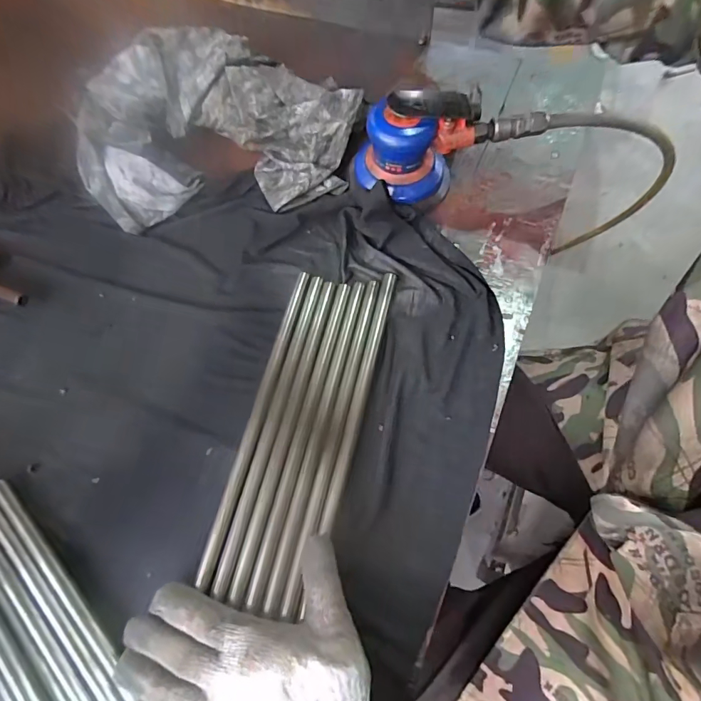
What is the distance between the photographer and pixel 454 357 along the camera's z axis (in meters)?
0.392

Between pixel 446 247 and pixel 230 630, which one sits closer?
pixel 230 630

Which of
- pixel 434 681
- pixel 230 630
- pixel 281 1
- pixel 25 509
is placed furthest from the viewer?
pixel 281 1

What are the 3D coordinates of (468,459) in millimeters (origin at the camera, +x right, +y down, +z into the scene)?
(100, 92, 351)

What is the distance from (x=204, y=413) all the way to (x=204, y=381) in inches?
1.25

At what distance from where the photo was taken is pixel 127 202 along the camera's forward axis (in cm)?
44.2

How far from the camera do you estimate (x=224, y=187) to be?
48.1cm

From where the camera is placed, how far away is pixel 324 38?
2.024 ft

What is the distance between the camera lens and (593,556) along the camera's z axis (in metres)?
0.415

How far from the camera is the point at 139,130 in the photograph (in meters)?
0.480

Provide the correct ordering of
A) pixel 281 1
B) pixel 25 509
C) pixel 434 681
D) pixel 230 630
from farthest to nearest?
pixel 281 1, pixel 434 681, pixel 25 509, pixel 230 630

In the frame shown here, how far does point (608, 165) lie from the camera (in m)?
1.280

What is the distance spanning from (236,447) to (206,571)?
99mm

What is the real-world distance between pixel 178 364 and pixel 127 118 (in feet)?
1.005

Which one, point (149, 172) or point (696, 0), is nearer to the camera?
point (696, 0)

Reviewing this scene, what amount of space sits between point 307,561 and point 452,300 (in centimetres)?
26.6

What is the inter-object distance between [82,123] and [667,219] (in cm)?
144.7

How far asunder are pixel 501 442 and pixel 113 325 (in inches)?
17.06

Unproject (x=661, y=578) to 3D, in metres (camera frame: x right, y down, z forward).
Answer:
(0.231, 0.169, 0.308)

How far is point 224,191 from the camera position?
47.9cm

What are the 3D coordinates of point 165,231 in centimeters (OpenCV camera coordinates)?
(-20.5, -13.2, 46.1)

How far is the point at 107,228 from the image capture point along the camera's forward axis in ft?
1.526
